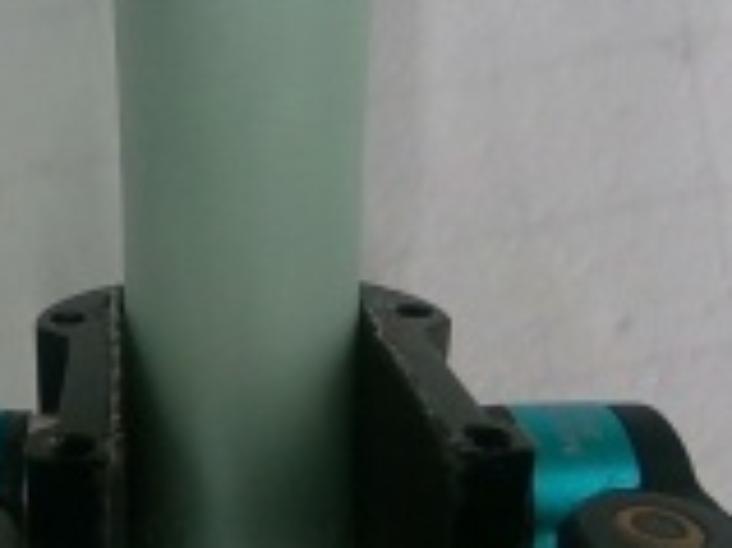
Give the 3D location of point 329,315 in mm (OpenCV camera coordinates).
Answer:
(-4, 4, 90)

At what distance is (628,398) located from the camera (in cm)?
13.6

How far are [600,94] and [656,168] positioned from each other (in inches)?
0.45

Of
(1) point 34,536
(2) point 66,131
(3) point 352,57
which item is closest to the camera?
(1) point 34,536

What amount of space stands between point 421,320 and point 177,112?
0.030 m

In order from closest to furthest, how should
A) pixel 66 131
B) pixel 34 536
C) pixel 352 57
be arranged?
pixel 34 536 → pixel 352 57 → pixel 66 131

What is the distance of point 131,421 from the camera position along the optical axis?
89 millimetres

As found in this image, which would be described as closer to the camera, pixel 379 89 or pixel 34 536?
pixel 34 536

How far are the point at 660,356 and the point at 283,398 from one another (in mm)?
65

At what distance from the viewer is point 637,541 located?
0.071 m

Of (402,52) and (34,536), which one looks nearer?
(34,536)

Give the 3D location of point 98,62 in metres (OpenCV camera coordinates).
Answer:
(-0.033, -0.027, 0.122)

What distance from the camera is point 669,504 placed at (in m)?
0.075

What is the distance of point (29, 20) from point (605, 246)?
0.253 ft

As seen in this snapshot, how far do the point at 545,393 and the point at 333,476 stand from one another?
0.050 meters

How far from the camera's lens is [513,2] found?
5.20 inches

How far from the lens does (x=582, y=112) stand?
134 mm

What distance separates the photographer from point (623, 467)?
0.264 feet

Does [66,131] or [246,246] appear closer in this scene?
[246,246]

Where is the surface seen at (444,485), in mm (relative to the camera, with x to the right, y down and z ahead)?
(5, 15, 73)

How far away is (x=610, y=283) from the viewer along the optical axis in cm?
13.5

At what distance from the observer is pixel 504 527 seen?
74 millimetres
